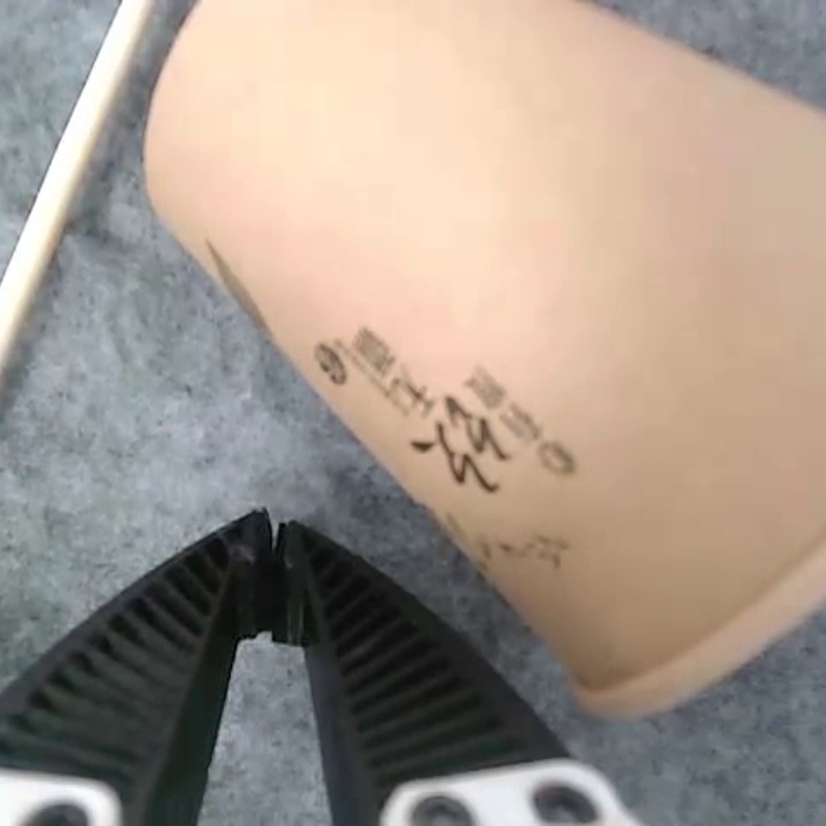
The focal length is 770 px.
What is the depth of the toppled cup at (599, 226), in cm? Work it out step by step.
Real span ≈ 5.7 cm
Endpoints: (360, 437), (762, 84)
Apparent span = sqrt((762 - 360)^2 + (437 - 84)^2) = 535 px
Depth = focal length * real span / apparent span = 770 * 5.7 / 535 = 8.2 cm
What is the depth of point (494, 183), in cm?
7.7
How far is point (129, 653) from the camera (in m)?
0.093
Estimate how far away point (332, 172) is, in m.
0.085
